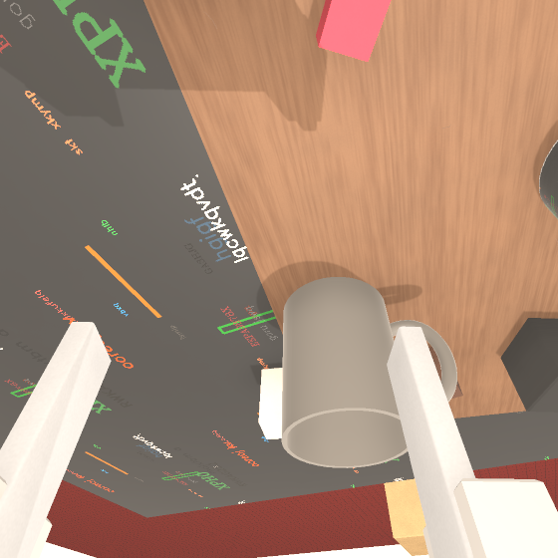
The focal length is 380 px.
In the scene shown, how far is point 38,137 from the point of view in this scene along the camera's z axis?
0.23 metres

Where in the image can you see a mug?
[345, 375]

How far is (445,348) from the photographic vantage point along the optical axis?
0.27 m

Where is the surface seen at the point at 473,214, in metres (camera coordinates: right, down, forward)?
(0.132, -0.043, 0.260)

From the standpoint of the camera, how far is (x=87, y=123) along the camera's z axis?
223 millimetres

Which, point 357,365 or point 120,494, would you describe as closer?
point 357,365

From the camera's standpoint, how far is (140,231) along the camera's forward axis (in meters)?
0.28

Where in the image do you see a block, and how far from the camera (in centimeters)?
(351, 26), 16.8 centimeters

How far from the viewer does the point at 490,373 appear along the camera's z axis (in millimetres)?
387

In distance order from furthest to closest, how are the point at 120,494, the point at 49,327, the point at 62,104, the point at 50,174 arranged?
the point at 120,494
the point at 49,327
the point at 50,174
the point at 62,104

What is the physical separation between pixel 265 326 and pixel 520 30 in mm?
261

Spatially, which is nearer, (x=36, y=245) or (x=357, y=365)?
(x=357, y=365)

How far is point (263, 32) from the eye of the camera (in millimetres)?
191

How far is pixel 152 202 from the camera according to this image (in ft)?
0.85

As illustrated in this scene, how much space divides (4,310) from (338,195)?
0.994 ft

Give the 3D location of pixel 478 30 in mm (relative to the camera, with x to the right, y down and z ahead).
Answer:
(98, -122, 188)

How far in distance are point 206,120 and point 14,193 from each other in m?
0.14

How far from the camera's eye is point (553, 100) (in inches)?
8.25

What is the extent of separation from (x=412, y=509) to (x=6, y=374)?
5.431 feet
